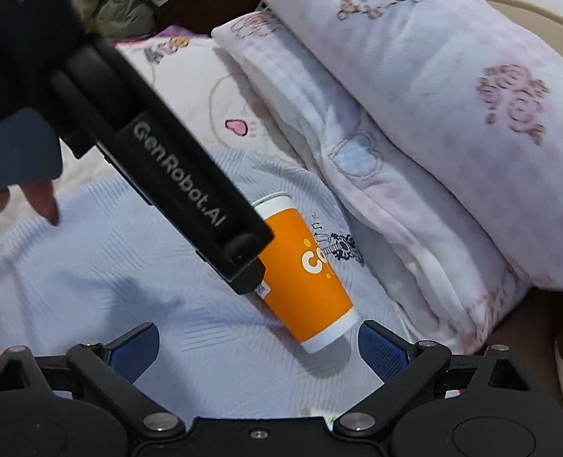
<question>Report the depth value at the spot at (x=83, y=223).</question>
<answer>29.0 cm.</answer>
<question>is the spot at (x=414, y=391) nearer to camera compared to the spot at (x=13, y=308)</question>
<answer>Yep.</answer>
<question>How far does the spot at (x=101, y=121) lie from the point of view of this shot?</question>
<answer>7.5 cm.</answer>
